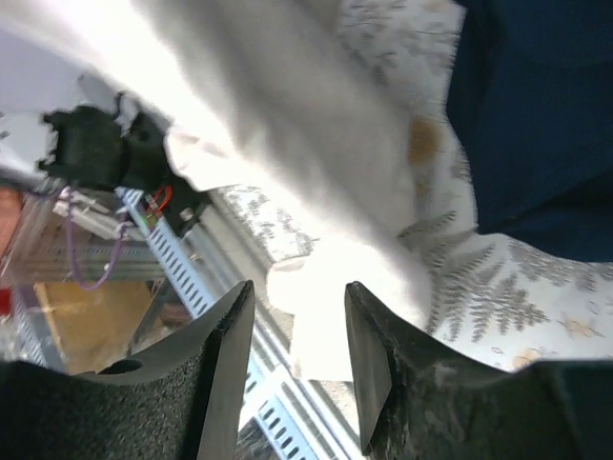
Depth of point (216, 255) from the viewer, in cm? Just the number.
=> 48
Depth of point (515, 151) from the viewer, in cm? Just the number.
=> 28
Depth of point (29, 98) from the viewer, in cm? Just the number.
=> 68
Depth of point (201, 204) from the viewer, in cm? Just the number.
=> 49
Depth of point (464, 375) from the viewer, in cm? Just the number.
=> 6
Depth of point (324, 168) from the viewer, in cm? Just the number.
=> 19
